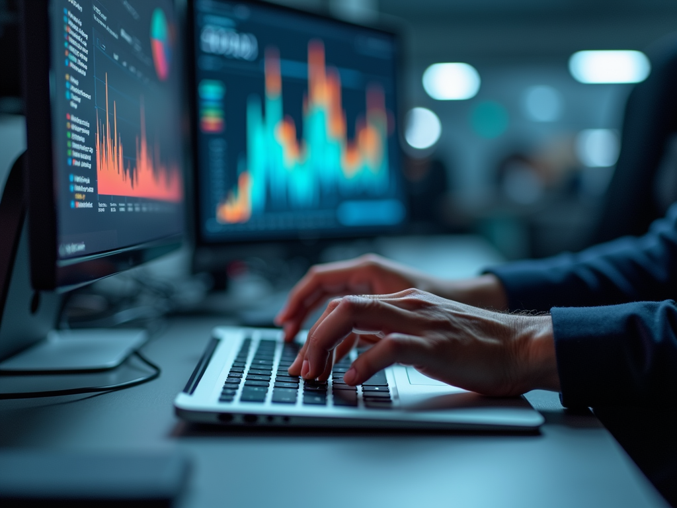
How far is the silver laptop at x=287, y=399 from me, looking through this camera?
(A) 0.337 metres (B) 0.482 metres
B
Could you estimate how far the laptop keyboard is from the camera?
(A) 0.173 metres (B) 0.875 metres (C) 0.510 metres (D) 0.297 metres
C
